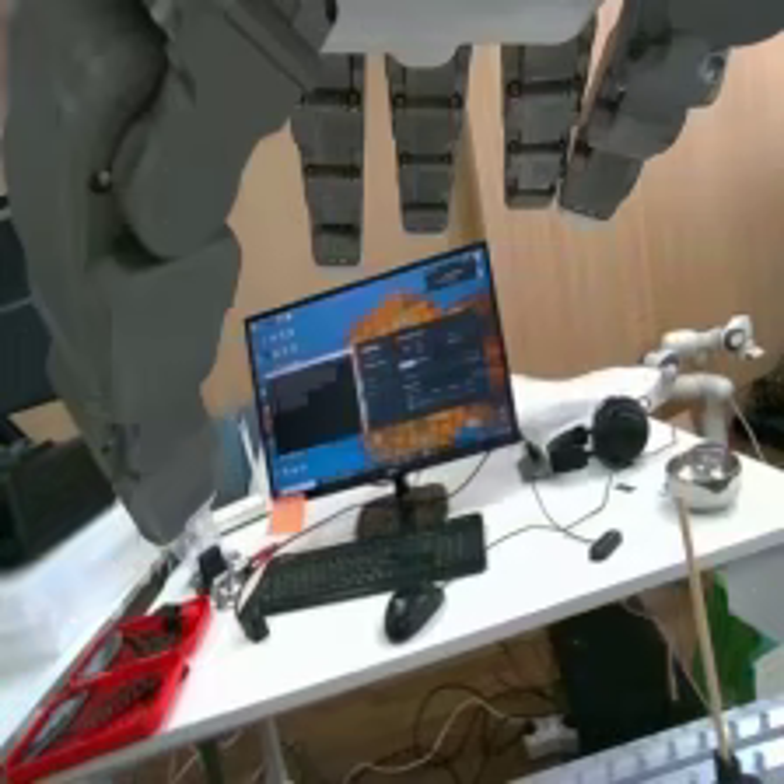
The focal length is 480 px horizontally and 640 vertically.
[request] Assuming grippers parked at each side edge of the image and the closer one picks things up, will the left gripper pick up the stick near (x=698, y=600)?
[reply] no
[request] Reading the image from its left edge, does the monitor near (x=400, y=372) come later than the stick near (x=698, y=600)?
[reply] no
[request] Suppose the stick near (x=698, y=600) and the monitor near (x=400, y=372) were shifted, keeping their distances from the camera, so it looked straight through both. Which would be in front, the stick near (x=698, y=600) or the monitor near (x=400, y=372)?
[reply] the stick
